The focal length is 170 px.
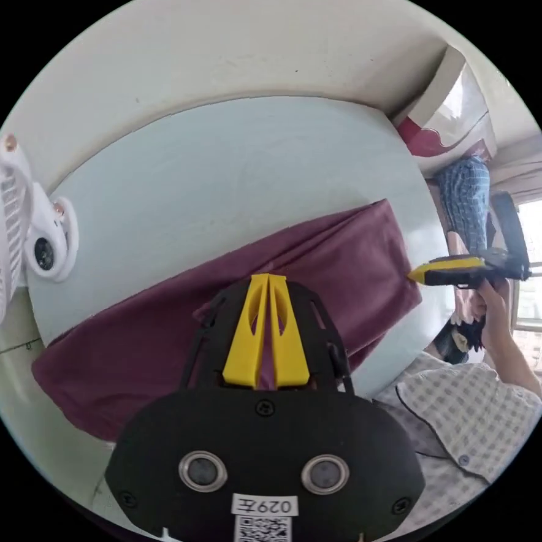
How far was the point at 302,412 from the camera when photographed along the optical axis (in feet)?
0.14

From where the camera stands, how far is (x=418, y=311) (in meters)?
0.30

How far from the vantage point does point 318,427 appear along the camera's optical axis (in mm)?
39

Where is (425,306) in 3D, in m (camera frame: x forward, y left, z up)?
(0.306, -0.370, -0.081)

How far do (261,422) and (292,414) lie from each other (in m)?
0.01

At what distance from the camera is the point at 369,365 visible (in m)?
0.26

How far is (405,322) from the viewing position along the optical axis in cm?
28.7

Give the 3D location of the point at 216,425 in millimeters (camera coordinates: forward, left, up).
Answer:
(38, 17, -47)

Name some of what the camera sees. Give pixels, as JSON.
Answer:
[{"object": "small white clip fan", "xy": [2, 245]}, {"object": "cream wall", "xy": [220, 43]}]

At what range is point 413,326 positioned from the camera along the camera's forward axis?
11.59 inches

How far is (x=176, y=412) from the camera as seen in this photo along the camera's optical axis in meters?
0.04

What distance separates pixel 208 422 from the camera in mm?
39
